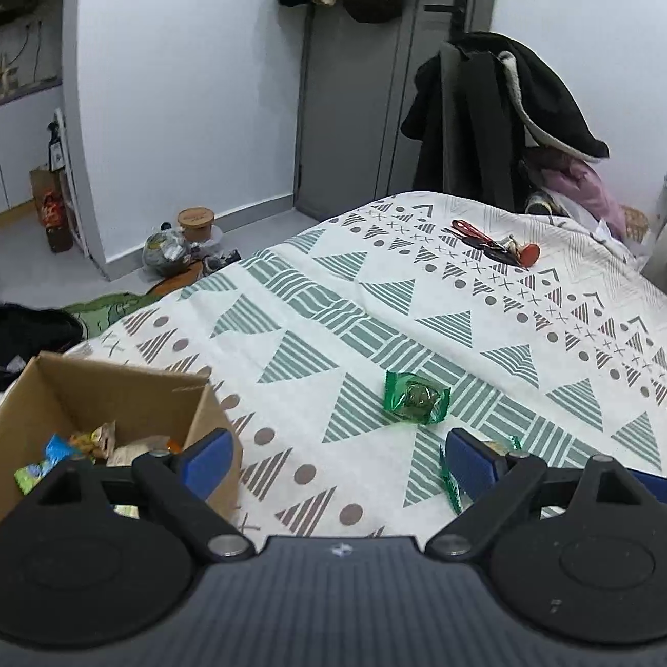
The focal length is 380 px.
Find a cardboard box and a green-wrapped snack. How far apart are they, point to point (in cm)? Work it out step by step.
Cardboard box: pixel (60, 394), depth: about 24.1 cm
Green-wrapped snack: pixel (411, 397), depth: about 31.0 cm
Difference across the image: about 28.0 cm
Depth difference = 31.0 - 24.1 = 6.9 cm
Total distance = sqrt(difference across the image^2 + depth difference^2) = sqrt(28.0^2 + 6.9^2) = 28.8 cm
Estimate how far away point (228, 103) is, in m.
1.190
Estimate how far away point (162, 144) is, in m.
1.097
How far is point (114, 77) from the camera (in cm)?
81.7
